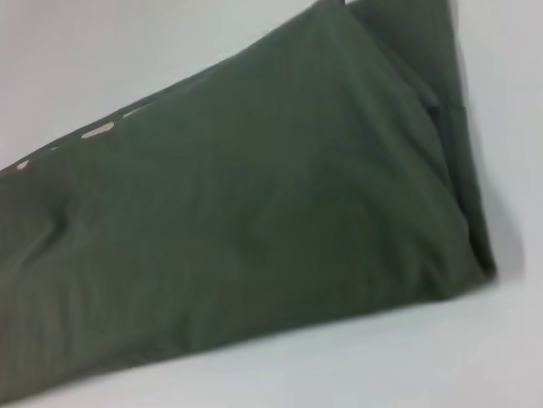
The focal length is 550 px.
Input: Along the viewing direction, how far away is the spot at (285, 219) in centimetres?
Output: Roughly 32.2 cm from the viewpoint.
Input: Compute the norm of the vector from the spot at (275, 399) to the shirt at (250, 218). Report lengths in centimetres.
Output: Roughly 11.2 cm.
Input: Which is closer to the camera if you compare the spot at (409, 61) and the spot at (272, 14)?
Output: I'd say the spot at (409, 61).
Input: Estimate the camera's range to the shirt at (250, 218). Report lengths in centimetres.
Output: It's 33.8 cm away.
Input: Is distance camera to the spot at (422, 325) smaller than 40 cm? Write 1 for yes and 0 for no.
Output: 1
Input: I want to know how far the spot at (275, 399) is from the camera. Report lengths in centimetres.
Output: 26.7 cm, roughly.
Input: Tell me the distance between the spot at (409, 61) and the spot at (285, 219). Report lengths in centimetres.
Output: Estimated: 12.3 cm.
